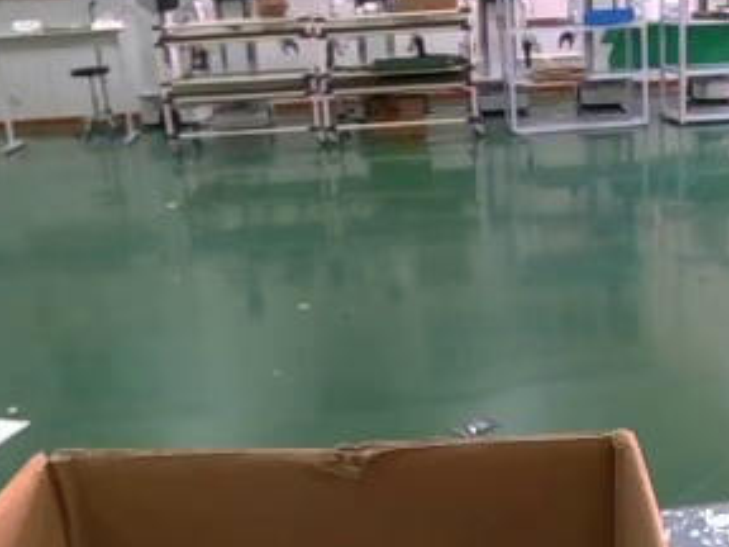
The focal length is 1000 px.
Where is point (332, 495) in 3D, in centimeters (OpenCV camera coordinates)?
(-1.2, 9.1, 40.8)

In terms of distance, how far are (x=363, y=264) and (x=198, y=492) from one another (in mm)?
3406

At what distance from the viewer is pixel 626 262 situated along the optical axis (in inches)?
141.17

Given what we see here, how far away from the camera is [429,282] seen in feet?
11.652

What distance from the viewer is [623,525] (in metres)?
0.374

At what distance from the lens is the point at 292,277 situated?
3.749 metres

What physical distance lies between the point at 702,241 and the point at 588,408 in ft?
5.124

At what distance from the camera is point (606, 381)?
263.2 cm

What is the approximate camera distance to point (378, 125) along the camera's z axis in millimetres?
6202

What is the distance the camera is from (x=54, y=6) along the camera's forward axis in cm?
655.3

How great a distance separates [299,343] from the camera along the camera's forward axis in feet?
10.198

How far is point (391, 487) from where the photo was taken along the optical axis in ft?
1.324

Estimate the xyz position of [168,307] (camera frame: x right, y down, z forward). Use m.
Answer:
(-0.672, 0.122, 3.539)

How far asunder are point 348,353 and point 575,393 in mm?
738

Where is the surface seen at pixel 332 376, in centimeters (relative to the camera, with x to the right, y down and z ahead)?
(-8.4, 29.1, 282.3)

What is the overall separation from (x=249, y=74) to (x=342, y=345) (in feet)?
11.473

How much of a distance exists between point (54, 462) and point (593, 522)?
22.2 centimetres
